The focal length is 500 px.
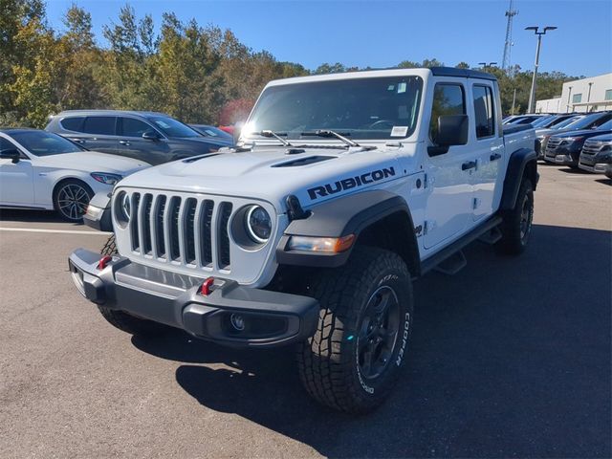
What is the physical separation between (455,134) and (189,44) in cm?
2682

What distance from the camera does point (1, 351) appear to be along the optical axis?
3598 mm

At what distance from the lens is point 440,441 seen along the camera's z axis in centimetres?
263

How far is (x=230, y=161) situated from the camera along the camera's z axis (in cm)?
330

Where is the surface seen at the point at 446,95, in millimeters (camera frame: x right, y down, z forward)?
(1129, -1082, 4008)

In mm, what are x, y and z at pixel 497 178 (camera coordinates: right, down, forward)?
(2020, -539, 5242)

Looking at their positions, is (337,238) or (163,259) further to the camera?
(163,259)

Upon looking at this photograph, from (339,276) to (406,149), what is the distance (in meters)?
1.31

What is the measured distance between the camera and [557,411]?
2.88m

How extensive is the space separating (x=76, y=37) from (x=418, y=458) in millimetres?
37812

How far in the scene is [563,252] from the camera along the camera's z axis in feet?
20.1

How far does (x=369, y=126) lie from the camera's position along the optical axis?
148 inches

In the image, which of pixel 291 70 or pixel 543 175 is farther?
pixel 291 70

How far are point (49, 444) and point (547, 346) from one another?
10.9 feet

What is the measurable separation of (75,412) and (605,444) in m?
2.91

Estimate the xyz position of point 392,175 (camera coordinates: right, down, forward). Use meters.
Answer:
(0.57, -0.35, 3.26)

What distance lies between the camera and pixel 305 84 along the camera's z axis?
4234 millimetres

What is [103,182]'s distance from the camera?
741 cm

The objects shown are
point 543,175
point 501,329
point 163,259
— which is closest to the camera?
point 163,259

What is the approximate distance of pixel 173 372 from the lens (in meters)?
3.35

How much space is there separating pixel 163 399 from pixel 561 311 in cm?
337

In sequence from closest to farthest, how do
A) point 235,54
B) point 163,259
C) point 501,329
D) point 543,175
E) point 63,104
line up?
point 163,259 < point 501,329 < point 543,175 < point 63,104 < point 235,54

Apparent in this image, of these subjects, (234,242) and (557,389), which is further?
(557,389)
